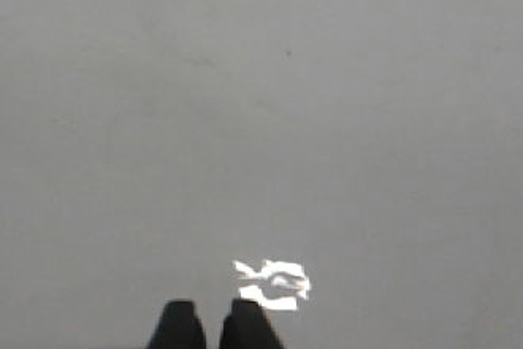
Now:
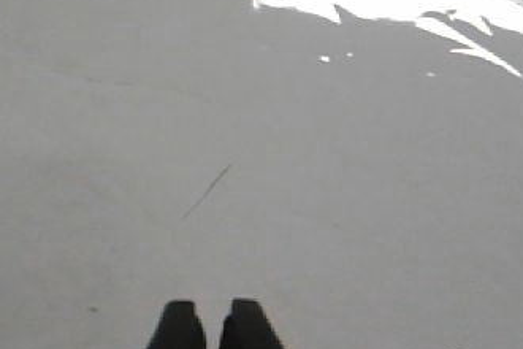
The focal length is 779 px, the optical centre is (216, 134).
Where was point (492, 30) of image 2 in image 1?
out of view
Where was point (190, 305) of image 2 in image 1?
on the gripper
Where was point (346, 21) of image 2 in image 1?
out of view
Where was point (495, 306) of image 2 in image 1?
out of view
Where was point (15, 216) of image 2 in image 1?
out of view
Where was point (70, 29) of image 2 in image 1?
out of view
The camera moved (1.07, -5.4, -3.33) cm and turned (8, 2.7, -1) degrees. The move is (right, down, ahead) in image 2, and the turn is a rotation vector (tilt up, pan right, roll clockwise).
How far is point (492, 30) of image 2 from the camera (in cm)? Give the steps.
Same point in image 1: out of view, so can't triangulate
Depth ≈ 21.1 cm
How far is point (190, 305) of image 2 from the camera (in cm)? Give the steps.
Same point in image 1: it moves with the camera, so can't triangulate
Depth ≈ 11.0 cm
